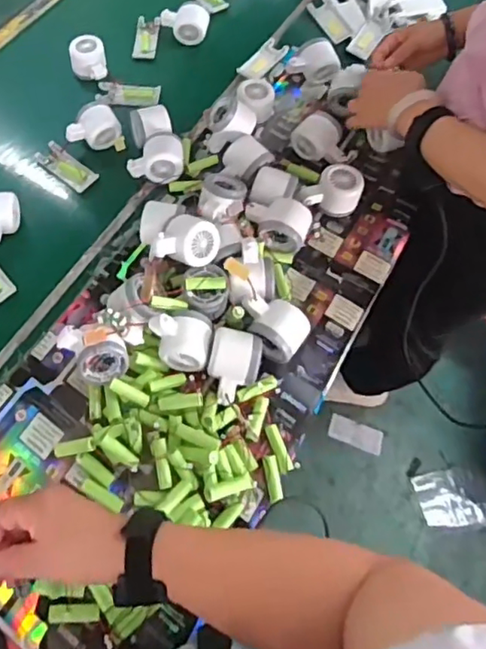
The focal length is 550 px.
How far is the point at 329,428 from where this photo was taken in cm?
142.1

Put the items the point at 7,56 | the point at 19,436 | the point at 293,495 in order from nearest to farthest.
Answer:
the point at 19,436 → the point at 7,56 → the point at 293,495

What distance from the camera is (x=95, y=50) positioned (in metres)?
0.821

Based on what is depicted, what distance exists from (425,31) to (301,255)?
14.95 inches

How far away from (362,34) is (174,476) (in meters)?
0.772

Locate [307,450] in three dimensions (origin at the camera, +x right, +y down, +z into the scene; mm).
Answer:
(137, 273, 1419)

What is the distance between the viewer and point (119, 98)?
0.839m

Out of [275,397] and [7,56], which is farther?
[7,56]

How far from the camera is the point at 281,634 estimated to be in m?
0.429

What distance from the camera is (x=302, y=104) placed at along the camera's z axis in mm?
876

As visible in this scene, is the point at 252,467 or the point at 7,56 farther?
the point at 7,56

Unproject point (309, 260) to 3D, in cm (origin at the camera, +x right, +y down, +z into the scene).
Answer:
(8.7, -9.1, 76.8)

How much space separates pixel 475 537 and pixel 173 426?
970 millimetres

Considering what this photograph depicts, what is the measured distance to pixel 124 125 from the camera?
2.639ft

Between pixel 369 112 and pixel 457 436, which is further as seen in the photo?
pixel 457 436

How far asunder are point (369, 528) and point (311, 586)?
100.7 centimetres

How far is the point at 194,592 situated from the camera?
1.447 ft

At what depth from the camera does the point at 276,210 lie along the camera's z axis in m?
0.728

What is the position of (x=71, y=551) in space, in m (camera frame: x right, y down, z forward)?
(-0.129, 0.162, 0.436)

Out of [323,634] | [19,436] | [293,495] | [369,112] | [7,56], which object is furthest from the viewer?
[293,495]

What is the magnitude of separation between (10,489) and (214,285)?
12.53 inches

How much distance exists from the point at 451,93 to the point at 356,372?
727mm

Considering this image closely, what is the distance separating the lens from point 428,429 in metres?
1.439
